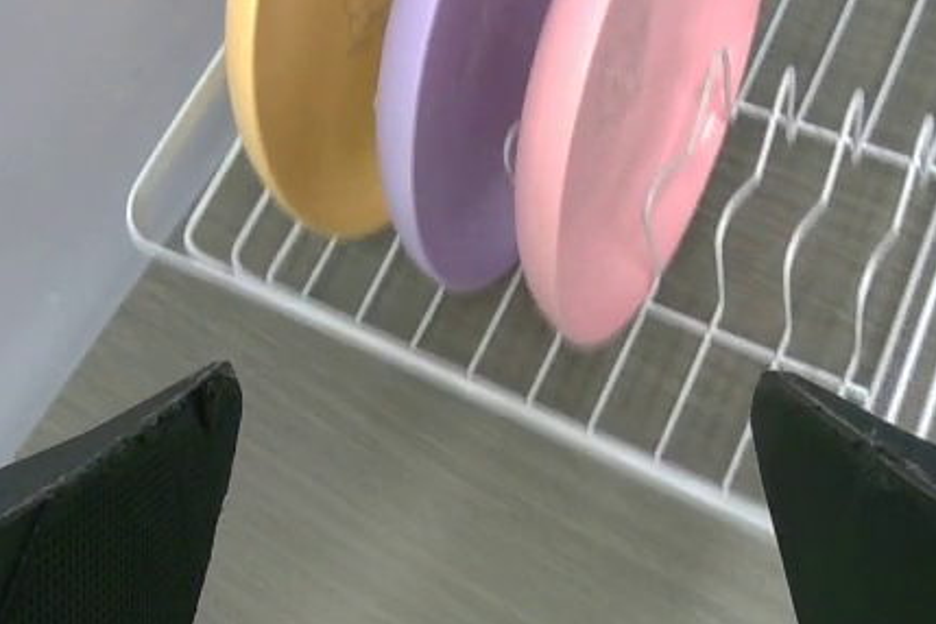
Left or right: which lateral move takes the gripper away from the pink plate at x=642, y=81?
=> Left
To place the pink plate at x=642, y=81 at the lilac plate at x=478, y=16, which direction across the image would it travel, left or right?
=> Left
